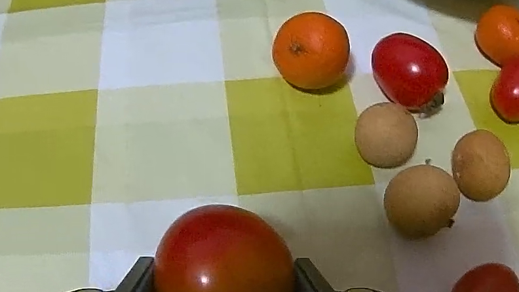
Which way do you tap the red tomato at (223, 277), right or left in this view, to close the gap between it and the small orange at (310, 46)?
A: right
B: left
A
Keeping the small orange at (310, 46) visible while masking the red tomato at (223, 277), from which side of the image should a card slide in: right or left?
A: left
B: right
A
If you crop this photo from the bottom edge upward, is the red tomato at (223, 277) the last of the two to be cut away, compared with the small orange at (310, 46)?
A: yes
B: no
B
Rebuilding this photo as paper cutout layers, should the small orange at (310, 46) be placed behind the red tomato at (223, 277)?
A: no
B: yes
B
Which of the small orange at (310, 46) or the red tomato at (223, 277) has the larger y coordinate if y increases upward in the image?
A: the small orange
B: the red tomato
A
